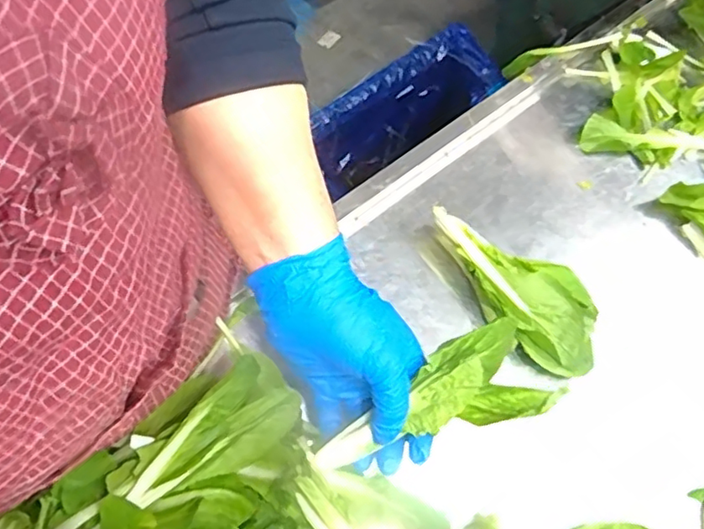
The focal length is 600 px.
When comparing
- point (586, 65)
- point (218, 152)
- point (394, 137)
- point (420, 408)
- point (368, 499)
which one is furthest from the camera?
point (394, 137)

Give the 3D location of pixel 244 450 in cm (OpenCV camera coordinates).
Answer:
(-8.0, 13.9, 44.6)

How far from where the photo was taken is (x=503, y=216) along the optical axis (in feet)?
1.983

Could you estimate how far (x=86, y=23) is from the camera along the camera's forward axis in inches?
7.80

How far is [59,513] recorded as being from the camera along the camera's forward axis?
0.406 m

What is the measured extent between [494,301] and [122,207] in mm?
366

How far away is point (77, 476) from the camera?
40.9cm

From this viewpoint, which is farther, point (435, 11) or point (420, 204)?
point (435, 11)

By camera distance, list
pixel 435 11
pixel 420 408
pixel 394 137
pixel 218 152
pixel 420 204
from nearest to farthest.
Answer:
pixel 218 152, pixel 420 408, pixel 420 204, pixel 394 137, pixel 435 11

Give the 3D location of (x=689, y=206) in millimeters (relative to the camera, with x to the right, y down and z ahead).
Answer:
(335, -57, 589)

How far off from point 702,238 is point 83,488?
0.589m

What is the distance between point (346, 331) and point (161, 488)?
0.628 ft

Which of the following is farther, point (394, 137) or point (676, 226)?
point (394, 137)

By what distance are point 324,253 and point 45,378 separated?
16.2 centimetres

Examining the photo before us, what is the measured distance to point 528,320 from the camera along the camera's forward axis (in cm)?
51.7

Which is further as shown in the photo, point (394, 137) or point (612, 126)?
point (394, 137)

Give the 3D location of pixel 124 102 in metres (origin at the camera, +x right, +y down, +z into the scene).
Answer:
(-0.083, -0.060, 0.221)

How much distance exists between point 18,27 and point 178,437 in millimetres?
329

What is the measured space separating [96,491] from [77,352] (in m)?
0.213

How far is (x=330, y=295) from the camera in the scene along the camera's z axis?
0.351 meters

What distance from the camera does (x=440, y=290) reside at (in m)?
0.594

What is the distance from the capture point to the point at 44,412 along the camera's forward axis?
0.838 ft

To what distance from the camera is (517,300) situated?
1.707 ft
